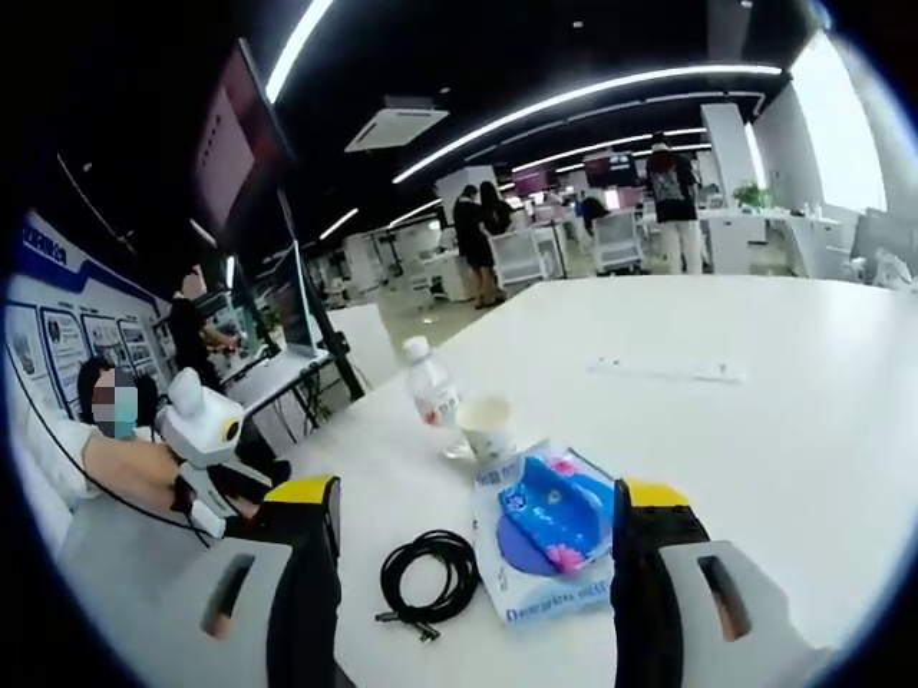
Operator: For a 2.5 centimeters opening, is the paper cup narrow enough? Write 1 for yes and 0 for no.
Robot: 0
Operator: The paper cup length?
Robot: I make the paper cup about 8.4 centimeters.
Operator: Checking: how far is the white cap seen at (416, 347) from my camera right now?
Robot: 37.2 centimeters or so.
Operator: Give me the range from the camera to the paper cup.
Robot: Approximately 35.8 centimeters.
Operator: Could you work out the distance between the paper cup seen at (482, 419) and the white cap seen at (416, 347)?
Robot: They're about 12.0 centimeters apart.
